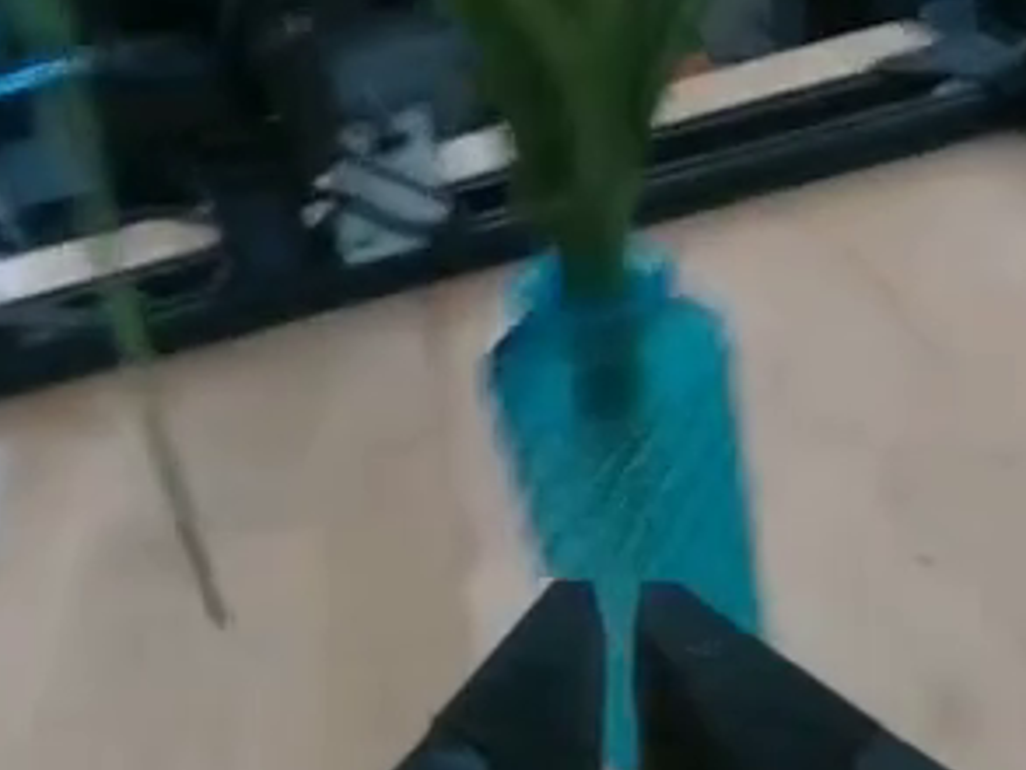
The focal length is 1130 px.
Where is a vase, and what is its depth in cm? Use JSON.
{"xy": [607, 365], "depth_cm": 22.2}
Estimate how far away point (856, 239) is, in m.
0.490
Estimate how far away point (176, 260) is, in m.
0.574
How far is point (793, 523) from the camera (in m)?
0.353
